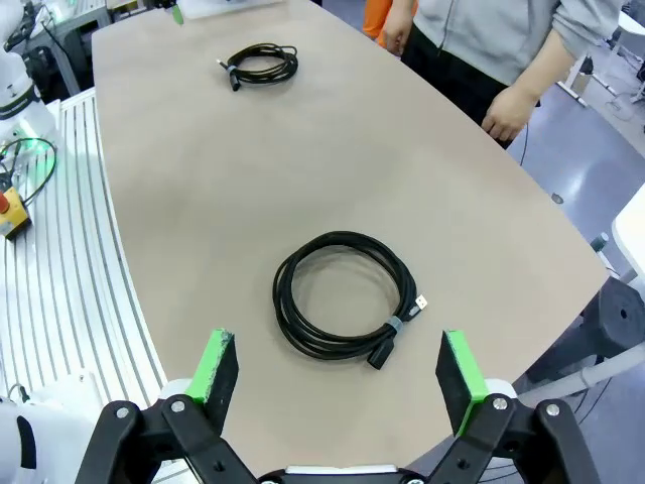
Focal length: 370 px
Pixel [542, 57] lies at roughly 56cm from the camera.
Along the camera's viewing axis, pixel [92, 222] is 60cm out.
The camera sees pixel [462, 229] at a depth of 46cm.
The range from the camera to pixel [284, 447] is 32cm.
